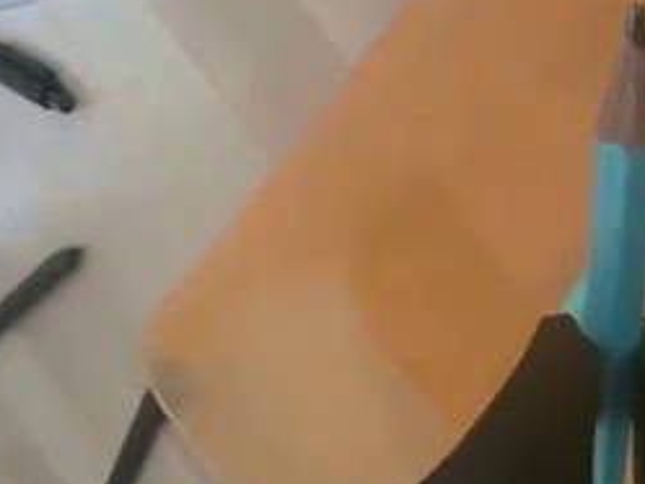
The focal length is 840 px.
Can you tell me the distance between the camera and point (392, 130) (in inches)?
9.40

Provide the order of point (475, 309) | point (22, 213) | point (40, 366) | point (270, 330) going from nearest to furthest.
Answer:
point (475, 309) < point (270, 330) < point (22, 213) < point (40, 366)

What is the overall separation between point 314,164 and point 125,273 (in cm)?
11.6

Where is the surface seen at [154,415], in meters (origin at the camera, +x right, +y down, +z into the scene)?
(-0.065, 0.070, 0.362)

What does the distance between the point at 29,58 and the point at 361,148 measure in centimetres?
15.5

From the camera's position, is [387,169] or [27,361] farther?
[27,361]

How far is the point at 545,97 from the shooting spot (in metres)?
0.203

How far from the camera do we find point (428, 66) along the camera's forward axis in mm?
223

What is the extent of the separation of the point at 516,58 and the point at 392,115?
44 millimetres

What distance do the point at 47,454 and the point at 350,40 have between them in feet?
0.932

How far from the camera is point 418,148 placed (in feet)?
0.770

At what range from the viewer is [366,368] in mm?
277

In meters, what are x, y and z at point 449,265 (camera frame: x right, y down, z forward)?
(0.037, 0.007, 0.240)

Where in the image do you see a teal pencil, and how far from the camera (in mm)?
(617,200), 85 mm

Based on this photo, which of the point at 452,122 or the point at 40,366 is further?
the point at 40,366

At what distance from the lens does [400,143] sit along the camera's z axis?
23.8 centimetres

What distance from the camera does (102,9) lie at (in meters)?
0.304

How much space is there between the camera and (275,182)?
0.277 meters
